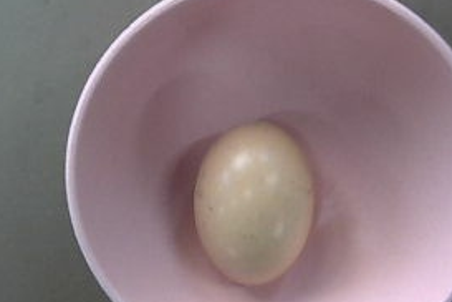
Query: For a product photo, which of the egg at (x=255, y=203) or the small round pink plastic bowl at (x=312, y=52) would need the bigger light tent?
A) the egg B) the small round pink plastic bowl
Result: B
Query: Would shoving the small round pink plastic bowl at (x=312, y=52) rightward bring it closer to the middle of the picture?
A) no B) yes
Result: A
